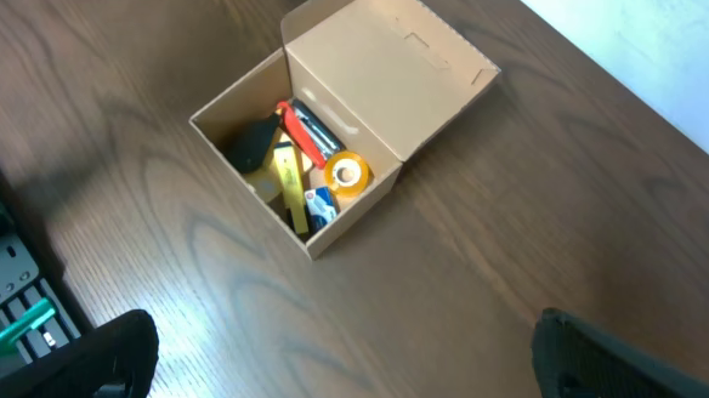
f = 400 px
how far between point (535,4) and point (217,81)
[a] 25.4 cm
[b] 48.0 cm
b
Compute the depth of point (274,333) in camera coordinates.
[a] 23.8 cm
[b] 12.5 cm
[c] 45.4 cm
c
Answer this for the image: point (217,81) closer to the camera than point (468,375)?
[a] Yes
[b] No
b
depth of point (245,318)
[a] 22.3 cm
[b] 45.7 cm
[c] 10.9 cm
b
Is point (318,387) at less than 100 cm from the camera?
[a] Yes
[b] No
a
